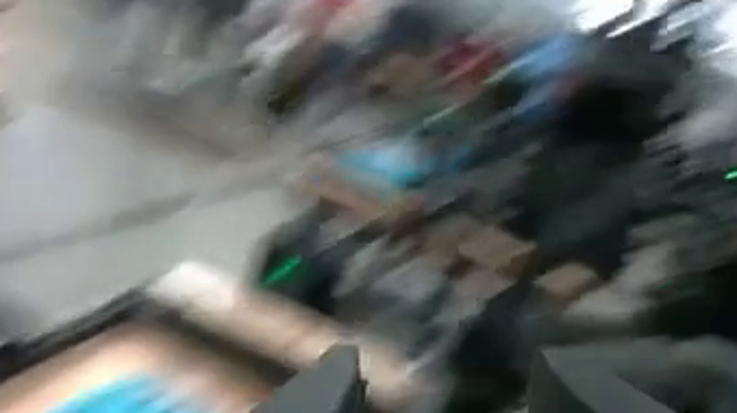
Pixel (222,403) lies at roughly 68.1 centimetres from the camera.
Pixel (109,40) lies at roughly 569.1 centimetres from the camera.
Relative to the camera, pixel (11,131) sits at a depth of 423.9 centimetres.
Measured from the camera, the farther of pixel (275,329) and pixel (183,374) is pixel (275,329).
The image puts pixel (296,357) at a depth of 79.2 centimetres.
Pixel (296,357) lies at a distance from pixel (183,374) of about 13.7 centimetres.
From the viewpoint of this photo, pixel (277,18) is 535.0 centimetres away.
